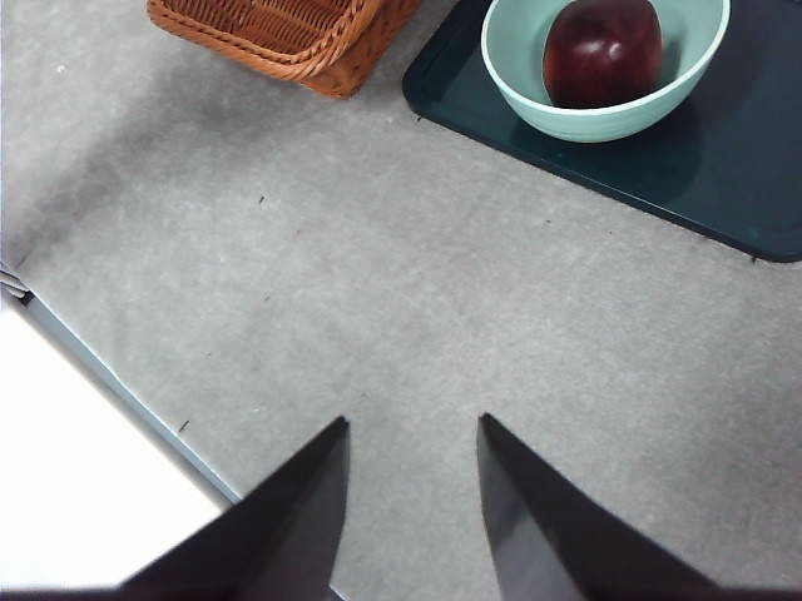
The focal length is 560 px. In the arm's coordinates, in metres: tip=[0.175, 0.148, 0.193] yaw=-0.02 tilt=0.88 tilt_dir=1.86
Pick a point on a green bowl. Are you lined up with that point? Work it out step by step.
Green bowl: pixel (516, 28)
Spot straight below the gripper: (535, 511)
Offset right in the picture ≈ 0.020 m (as if seen from straight overhead; perspective puts the point's pixel left of the landing spot)
Offset up in the picture ≈ 0.261 m
Picture right, in the arm's axes = (cos(yaw), sin(yaw)) = (cos(-0.02), sin(-0.02)) = (1.000, -0.020)
Picture up, in the arm's axes = (-sin(yaw), cos(yaw)) = (0.020, 1.000)
Move = offset right * picture right + offset up * picture up = 0.020 * (1.000, -0.020) + 0.261 * (0.020, 1.000) = (0.025, 0.261) m
Goal = tip + move = (0.175, 0.148) + (0.025, 0.261) = (0.200, 0.409) m
Distance to move = sqrt(0.025^2 + 0.261^2) = 0.262 m
Lined up (within 0.02 m)? 0.262 >= 0.02, so no
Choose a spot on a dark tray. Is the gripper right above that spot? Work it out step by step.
Dark tray: pixel (714, 169)
Spot straight below the gripper: (535, 511)
Offset right in the picture ≈ 0.110 m
Offset up in the picture ≈ 0.167 m
Picture right, in the arm's axes = (cos(yaw), sin(yaw)) = (cos(-0.02), sin(-0.02)) = (1.000, -0.020)
Picture up, in the arm's axes = (-sin(yaw), cos(yaw)) = (0.020, 1.000)
Move = offset right * picture right + offset up * picture up = 0.110 * (1.000, -0.020) + 0.167 * (0.020, 1.000) = (0.113, 0.165) m
Goal = tip + move = (0.175, 0.148) + (0.113, 0.165) = (0.288, 0.313) m
Distance to move = sqrt(0.113^2 + 0.165^2) = 0.200 m
Lined up (within 0.02 m)? 0.200 >= 0.02, so no
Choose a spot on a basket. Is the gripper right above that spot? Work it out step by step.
Basket: pixel (323, 44)
Spot straight below the gripper: (535, 511)
Offset right in the picture ≈ -0.091 m
Offset up in the picture ≈ 0.260 m
Picture right, in the arm's axes = (cos(yaw), sin(yaw)) = (cos(-0.02), sin(-0.02)) = (1.000, -0.020)
Picture up, in the arm's axes = (-sin(yaw), cos(yaw)) = (0.020, 1.000)
Move = offset right * picture right + offset up * picture up = -0.091 * (1.000, -0.020) + 0.260 * (0.020, 1.000) = (-0.086, 0.262) m
Goal = tip + move = (0.175, 0.148) + (-0.086, 0.262) = (0.089, 0.410) m
Distance to move = sqrt((-0.086)^2 + 0.262^2) = 0.276 m
Lined up (within 0.02 m)? 0.276 >= 0.02, so no
